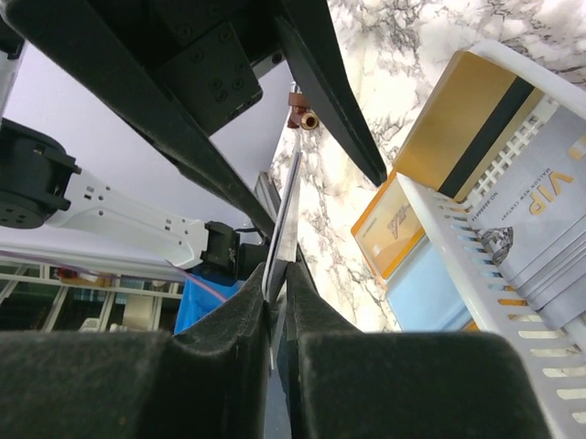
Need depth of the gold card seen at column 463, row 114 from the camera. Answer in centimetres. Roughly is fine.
23
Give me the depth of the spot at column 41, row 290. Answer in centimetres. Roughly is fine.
255
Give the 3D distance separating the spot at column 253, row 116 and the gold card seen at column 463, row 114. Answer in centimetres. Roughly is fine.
59
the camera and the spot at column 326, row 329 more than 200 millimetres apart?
No.
